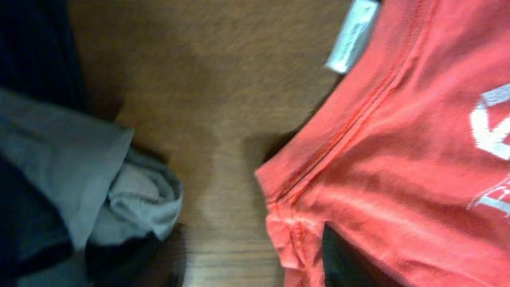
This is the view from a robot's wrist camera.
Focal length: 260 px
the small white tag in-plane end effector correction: Right 4.8 cm, up 6.3 cm.
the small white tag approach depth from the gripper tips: 6.4 cm.
